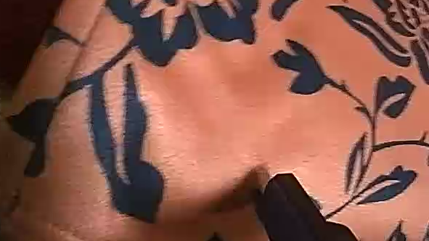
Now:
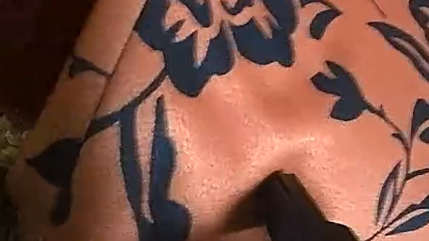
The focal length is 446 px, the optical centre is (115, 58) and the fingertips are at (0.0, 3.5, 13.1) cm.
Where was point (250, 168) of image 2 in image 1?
[217, 134]
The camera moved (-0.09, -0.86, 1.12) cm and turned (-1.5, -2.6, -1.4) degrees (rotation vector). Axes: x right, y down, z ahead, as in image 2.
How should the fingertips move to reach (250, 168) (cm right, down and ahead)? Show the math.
In image 1: (217, 134)
Lens distortion: too large to triangulate
Depth by eye ≈ 9.8 cm
Right of the camera ≈ 3.1 cm
Down from the camera ≈ 2.6 cm
From the fingertips = (right, down, depth) − fingertips = (3.1, 2.6, 9.8) − (0.0, 3.5, 13.1) = (3.1, -0.9, -3.3) cm
Between the fingers? maybe
